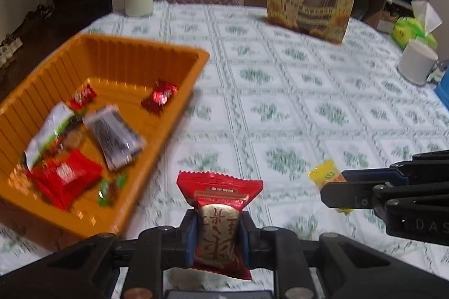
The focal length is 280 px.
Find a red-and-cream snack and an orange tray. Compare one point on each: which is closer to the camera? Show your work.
Red-and-cream snack: pixel (219, 198), depth ≈ 14.5 cm
Orange tray: pixel (122, 70), depth ≈ 37.1 cm
Depths: 14.5 < 37.1
Closer: red-and-cream snack
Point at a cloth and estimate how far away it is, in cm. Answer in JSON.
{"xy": [280, 101], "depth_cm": 39.0}
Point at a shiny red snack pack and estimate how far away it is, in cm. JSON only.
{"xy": [63, 181], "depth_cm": 23.6}
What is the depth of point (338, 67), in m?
0.490
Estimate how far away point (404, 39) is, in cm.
63.0
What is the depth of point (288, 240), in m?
0.092
